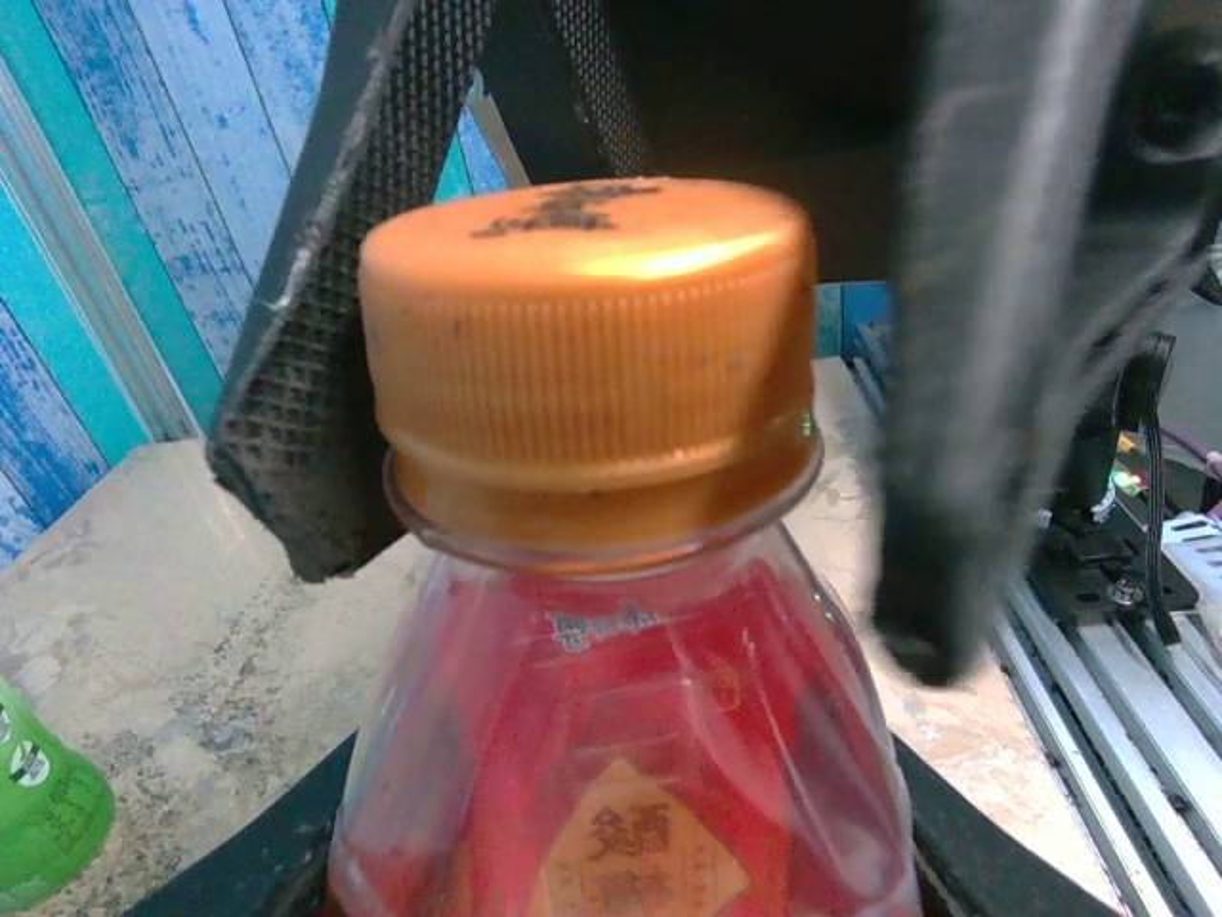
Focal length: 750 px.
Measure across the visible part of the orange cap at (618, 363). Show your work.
True size ≈ 2.7 cm
Edge pixels: (372, 366), (811, 362)
Apparent size = √((811 − 372)² + (366 − 362)²) = 439 px
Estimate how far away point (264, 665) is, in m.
0.454
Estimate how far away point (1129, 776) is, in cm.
31.2
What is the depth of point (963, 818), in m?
0.060
